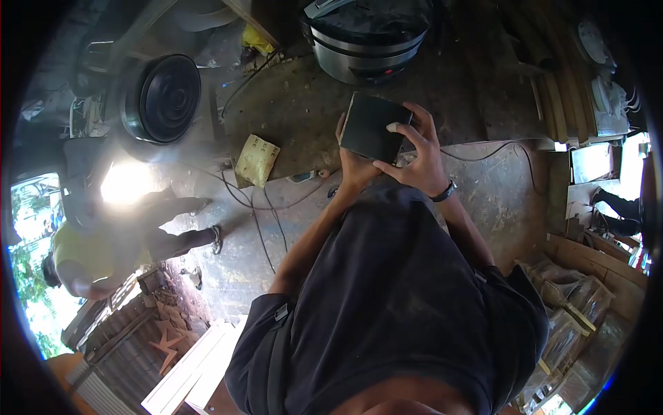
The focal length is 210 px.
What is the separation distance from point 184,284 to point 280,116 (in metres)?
2.31

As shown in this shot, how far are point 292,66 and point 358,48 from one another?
0.846ft

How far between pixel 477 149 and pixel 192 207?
2.38 meters

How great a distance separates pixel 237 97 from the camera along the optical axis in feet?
1.54

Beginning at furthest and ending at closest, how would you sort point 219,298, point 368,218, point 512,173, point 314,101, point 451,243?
point 219,298 > point 512,173 > point 314,101 > point 368,218 > point 451,243

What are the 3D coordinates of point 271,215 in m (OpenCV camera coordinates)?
(-0.449, 0.078, 1.510)

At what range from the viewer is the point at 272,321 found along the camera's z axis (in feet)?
0.85

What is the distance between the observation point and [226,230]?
1.57 m

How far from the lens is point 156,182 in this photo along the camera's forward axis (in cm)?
186.2

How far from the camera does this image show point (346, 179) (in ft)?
1.43

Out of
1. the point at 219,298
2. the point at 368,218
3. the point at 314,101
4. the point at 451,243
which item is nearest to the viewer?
the point at 451,243

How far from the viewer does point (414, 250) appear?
295 mm

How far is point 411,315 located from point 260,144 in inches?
18.42

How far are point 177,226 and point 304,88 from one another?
2.01 metres

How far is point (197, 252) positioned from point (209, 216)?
1.404 ft

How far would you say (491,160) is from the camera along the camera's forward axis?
1.30m

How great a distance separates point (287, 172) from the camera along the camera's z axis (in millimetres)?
503

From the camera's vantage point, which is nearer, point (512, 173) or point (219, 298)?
point (512, 173)

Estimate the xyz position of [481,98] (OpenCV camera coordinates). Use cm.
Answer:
(39.4, -28.1, 40.8)

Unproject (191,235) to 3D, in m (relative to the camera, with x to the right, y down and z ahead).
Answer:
(-0.980, 0.212, 1.225)

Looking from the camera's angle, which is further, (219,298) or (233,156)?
(219,298)

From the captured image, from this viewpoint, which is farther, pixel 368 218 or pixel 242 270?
pixel 242 270

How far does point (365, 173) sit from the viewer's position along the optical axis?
0.41 meters
